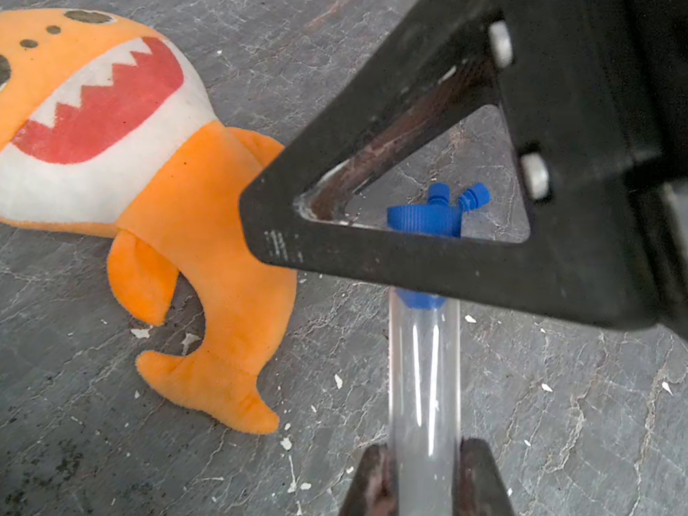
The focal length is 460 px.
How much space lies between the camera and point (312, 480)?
23.5 cm

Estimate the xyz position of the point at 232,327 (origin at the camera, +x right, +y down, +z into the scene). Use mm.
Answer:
(-51, 30, 238)

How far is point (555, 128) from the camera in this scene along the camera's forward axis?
0.064m

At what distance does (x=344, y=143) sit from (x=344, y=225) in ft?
0.049

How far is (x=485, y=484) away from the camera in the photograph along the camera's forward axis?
79 mm

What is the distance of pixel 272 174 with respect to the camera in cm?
10.0

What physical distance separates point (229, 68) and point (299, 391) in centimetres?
24.9

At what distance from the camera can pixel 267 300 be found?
242 millimetres

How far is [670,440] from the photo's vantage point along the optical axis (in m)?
0.245

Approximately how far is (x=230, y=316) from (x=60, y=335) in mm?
92

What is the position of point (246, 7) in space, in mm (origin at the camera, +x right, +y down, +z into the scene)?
(-85, -211, 417)

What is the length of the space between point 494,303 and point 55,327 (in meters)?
0.257

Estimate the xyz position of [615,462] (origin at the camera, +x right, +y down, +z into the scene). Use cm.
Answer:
(15.0, 10.5, 24.0)

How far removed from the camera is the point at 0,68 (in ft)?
0.756

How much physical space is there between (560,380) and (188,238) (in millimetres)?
217

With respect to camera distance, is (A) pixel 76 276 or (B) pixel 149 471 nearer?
(B) pixel 149 471

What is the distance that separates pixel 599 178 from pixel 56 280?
289mm

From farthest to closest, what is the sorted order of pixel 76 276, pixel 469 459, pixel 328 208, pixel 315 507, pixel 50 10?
1. pixel 76 276
2. pixel 50 10
3. pixel 315 507
4. pixel 328 208
5. pixel 469 459

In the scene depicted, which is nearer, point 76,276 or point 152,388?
point 152,388

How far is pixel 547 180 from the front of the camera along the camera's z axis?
0.217ft

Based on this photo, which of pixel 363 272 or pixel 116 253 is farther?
pixel 116 253

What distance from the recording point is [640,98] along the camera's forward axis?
0.058 metres

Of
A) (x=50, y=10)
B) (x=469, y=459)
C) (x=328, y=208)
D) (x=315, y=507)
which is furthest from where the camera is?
(x=50, y=10)
